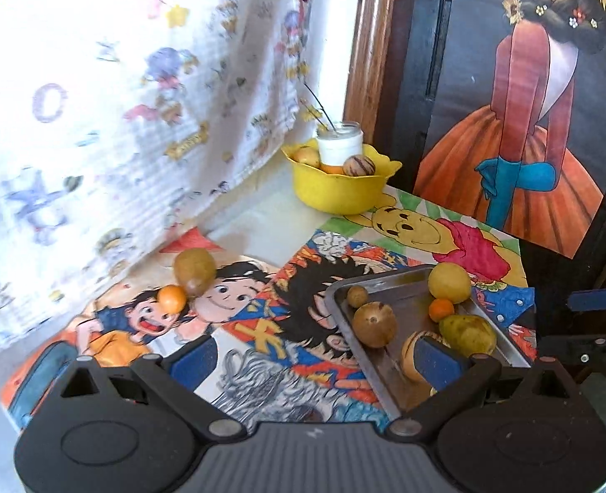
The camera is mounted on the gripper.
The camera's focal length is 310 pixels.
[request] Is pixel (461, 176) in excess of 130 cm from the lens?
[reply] no
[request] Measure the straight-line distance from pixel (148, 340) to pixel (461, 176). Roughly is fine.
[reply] 84 cm
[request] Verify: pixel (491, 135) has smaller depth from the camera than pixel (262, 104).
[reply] no
